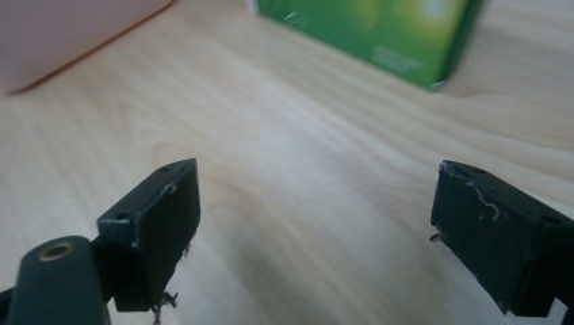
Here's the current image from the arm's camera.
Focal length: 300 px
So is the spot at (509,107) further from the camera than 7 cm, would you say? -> Yes.
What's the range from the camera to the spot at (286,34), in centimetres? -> 18.9 cm.
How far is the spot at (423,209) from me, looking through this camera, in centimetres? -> 11.5 cm.
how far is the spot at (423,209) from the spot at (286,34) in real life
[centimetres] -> 13.6 cm.
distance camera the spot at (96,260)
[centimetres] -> 6.1 cm.
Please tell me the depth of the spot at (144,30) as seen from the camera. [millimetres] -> 216 mm.
